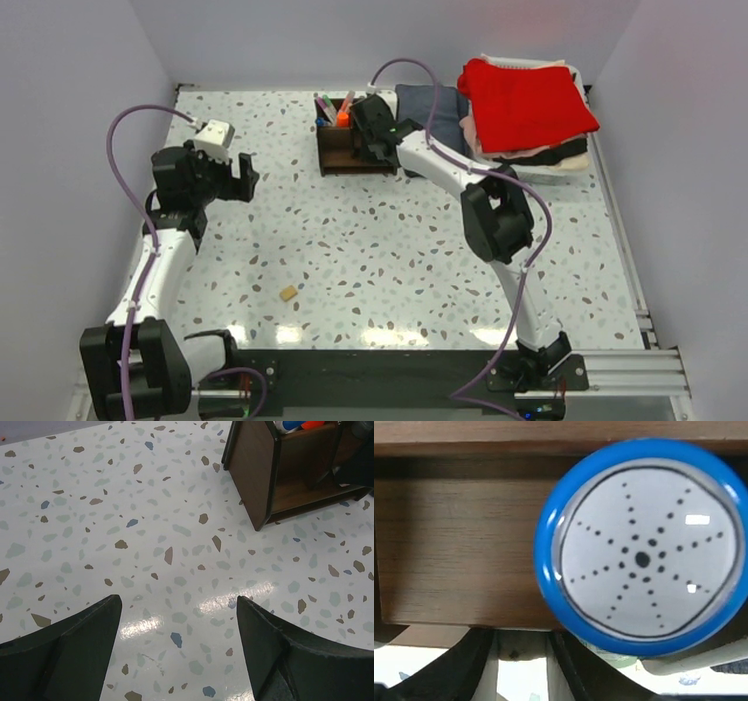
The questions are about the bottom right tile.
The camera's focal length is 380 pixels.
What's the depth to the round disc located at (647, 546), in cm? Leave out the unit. 6.0
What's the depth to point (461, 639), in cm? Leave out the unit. 11.3
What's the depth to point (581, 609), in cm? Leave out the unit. 6.3
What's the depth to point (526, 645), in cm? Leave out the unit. 14.2
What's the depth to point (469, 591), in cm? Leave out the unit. 11.3
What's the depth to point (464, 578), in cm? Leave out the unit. 11.2
